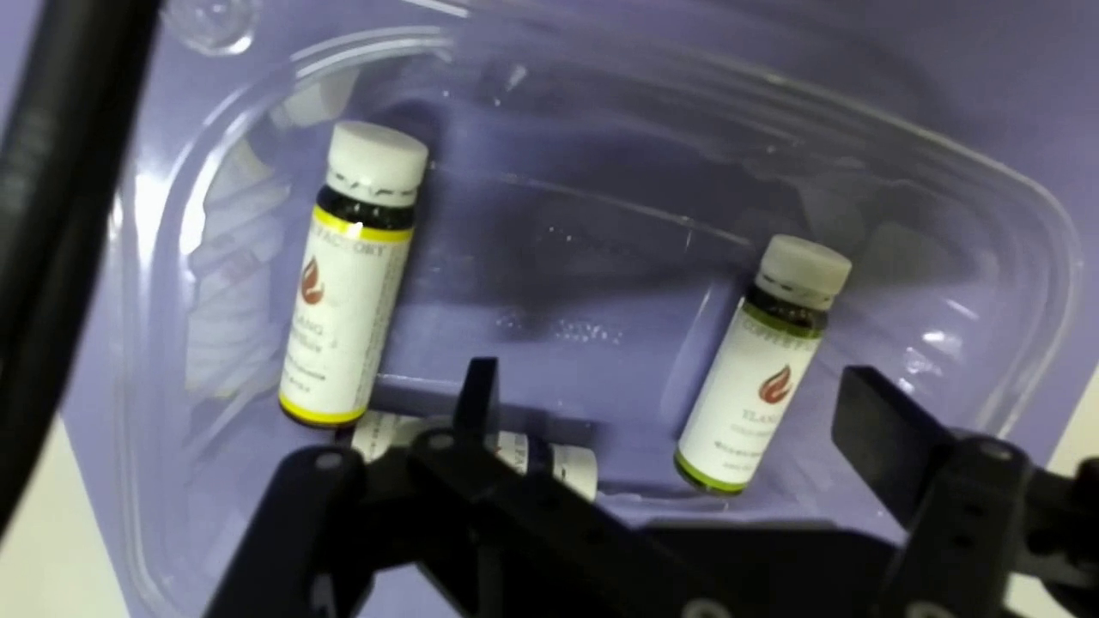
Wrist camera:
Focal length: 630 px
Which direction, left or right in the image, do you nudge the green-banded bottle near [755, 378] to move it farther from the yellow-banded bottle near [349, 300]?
right
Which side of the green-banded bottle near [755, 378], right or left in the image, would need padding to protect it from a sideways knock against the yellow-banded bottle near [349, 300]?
left
